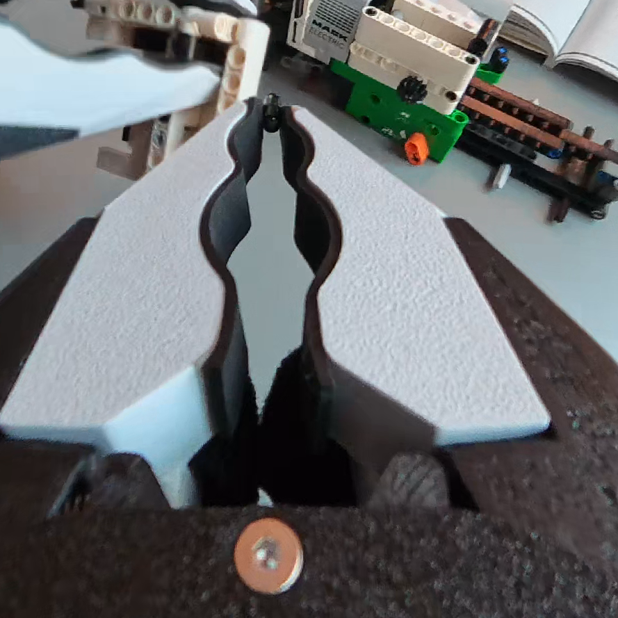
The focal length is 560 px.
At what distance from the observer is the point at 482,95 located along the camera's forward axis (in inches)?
11.03

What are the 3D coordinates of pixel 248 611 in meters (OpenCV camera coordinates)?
(-0.005, 0.023, 0.054)

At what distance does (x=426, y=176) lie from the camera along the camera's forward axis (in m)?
0.275

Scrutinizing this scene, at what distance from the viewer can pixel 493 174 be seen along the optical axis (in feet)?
0.927

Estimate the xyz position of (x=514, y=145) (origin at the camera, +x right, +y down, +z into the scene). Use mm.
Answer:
(106, -87, 282)

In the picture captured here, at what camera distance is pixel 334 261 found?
0.088 meters

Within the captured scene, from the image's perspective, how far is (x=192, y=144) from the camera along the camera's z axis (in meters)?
0.109

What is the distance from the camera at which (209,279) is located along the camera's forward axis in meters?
0.084

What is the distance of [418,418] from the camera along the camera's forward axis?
71 mm

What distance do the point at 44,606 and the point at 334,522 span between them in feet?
0.083

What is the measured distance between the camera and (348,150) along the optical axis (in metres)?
0.110

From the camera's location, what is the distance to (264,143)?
0.265m

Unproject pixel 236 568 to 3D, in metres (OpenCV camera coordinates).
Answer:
(-0.007, 0.021, 0.056)
